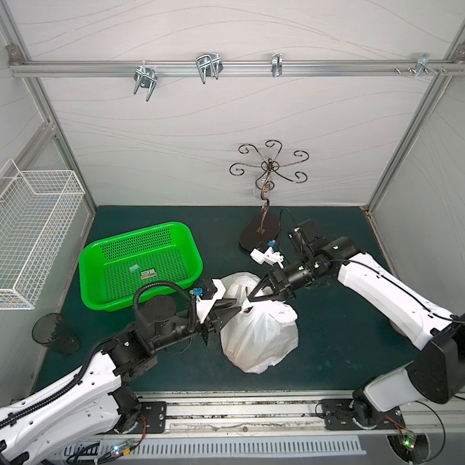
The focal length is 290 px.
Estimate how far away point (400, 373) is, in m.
0.543
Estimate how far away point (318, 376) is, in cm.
82.7
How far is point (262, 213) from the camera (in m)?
1.074
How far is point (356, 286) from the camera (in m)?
0.545
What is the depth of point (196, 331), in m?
0.641
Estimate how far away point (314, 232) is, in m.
0.646
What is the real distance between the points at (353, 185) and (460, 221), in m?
0.426
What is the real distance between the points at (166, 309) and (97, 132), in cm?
73.7
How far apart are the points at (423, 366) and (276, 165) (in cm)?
65.1
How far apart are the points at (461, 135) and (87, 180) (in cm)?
125.0
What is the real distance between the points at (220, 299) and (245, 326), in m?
0.147
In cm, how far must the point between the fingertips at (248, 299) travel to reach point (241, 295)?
3.4
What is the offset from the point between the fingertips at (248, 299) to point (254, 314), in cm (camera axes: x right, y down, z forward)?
1.1, 3.0, -1.8
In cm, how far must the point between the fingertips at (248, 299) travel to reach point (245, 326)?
6.2
